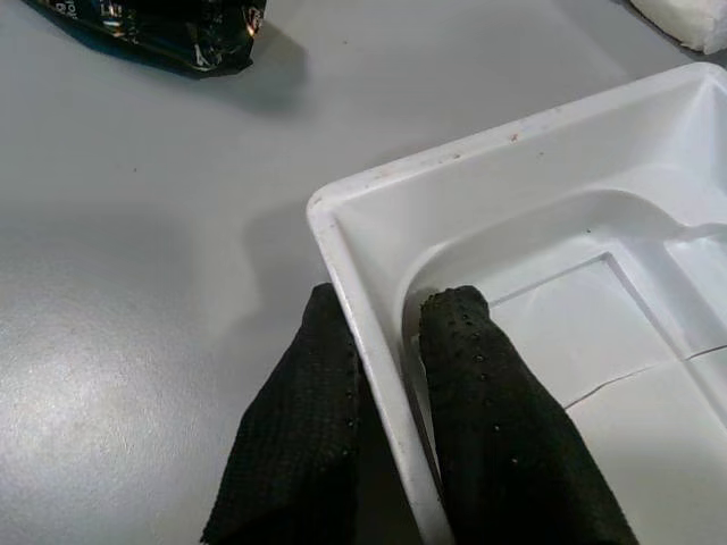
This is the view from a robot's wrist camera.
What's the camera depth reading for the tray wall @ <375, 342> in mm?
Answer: 78 millimetres.
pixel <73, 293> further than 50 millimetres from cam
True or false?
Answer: True.
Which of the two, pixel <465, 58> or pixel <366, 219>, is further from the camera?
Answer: Pixel <465, 58>.
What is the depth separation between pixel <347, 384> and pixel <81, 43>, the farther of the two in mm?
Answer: 62 millimetres.
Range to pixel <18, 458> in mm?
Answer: 86 millimetres.
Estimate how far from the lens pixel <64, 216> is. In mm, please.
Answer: 106 millimetres.
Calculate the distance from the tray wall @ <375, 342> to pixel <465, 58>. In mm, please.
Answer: 108 millimetres.
